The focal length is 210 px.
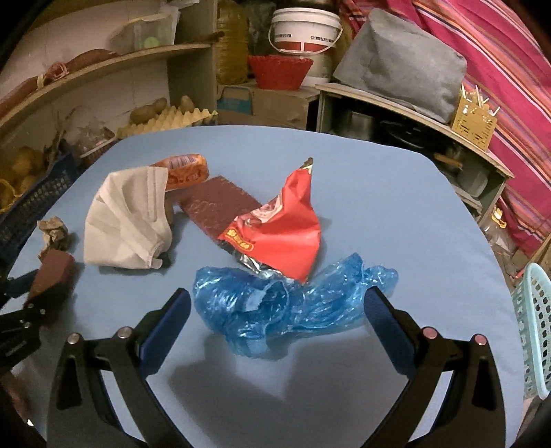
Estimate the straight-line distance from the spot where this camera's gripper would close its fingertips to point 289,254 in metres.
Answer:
0.029

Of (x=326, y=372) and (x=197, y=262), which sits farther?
(x=197, y=262)

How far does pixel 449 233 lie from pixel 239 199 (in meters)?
0.265

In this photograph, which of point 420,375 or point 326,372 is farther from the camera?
point 326,372

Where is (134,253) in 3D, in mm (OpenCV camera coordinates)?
(-115, 22, 144)

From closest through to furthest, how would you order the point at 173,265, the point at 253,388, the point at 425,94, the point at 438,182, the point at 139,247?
1. the point at 253,388
2. the point at 139,247
3. the point at 173,265
4. the point at 438,182
5. the point at 425,94

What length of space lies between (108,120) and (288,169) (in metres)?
0.712

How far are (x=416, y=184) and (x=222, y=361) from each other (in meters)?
0.341

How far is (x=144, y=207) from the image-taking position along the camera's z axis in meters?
0.156

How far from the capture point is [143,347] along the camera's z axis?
5.6 centimetres

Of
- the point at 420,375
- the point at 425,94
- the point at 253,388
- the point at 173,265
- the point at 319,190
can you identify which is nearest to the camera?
the point at 420,375

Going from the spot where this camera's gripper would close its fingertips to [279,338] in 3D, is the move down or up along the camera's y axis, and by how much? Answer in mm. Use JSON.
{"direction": "down", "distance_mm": 40}

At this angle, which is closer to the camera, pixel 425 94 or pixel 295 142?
pixel 295 142

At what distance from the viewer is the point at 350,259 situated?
0.143m

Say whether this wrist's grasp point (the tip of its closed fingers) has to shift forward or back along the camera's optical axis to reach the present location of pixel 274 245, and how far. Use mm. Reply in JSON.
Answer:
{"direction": "forward", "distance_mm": 23}

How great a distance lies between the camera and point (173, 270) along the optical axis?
16.3cm

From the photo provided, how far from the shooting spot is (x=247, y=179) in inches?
10.12

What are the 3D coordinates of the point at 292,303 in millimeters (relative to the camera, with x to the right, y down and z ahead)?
(9, 44, 114)

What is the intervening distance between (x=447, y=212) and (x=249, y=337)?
31.0 cm

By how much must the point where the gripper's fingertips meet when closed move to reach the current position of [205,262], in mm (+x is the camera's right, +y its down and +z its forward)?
(-62, -6, 42)

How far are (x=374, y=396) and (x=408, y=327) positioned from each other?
82mm

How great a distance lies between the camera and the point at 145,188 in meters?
0.157

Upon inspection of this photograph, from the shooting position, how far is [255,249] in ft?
0.484

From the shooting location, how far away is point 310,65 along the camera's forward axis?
559 millimetres

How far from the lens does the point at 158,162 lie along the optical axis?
0.181 metres

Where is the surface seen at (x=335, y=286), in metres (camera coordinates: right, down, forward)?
(0.038, 0.039, 0.129)
